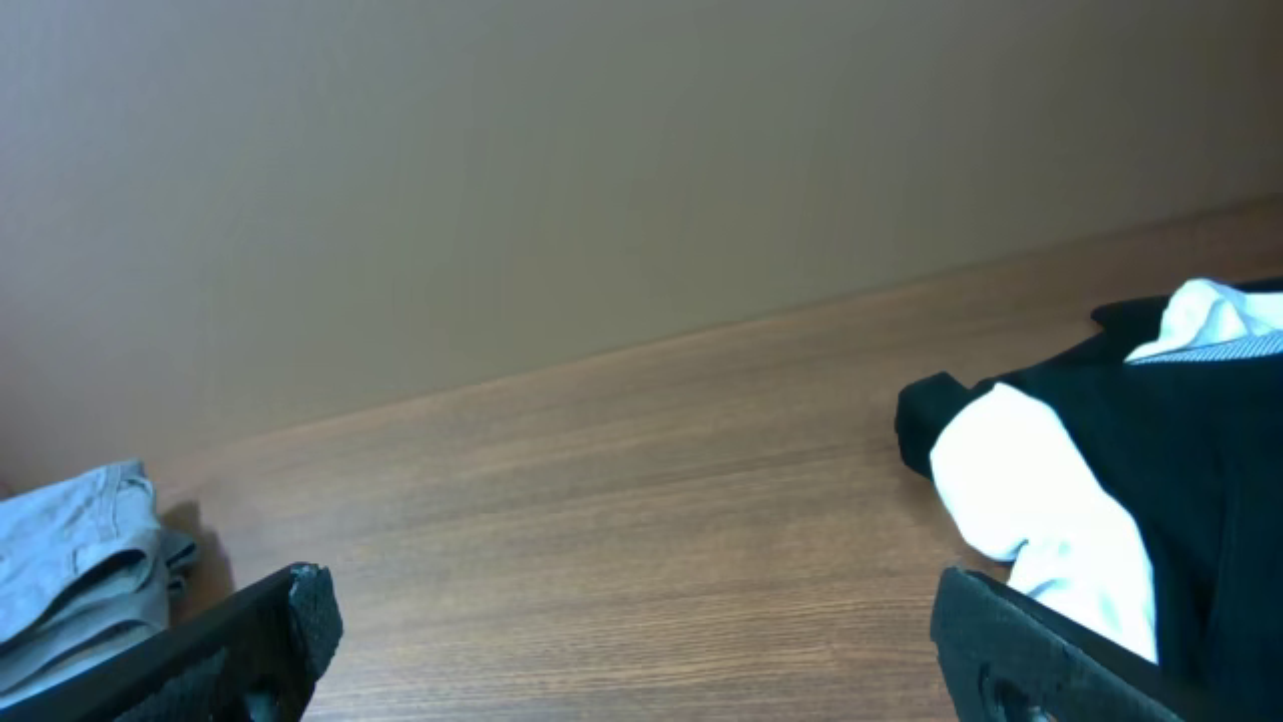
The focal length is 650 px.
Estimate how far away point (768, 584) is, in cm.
33.1
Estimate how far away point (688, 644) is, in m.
0.31
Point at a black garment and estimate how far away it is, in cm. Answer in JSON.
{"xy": [1173, 424], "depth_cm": 31.1}
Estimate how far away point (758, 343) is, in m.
0.57
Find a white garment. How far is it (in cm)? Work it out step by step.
Position in the image: (1039, 520)
Edge pixels: (1013, 568), (1109, 498)
Apparent span = √((1109 - 1013)² + (568 - 498)²) = 119 px
True span ≈ 4.7 cm
Distance = focal length × true span / apparent span = 650 × 4.7 / 119 = 25.7 cm
